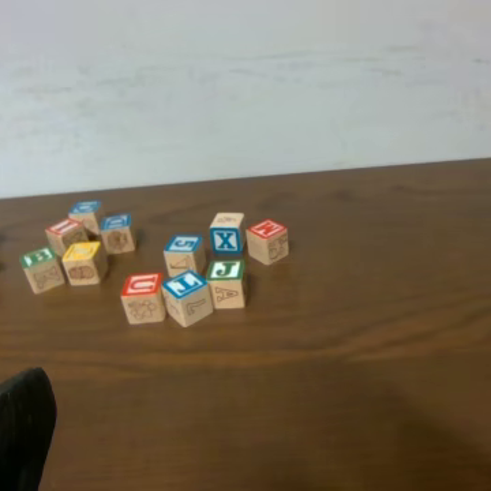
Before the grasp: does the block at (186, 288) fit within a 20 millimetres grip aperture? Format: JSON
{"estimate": false}

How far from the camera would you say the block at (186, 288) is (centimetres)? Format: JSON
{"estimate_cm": 35.9}

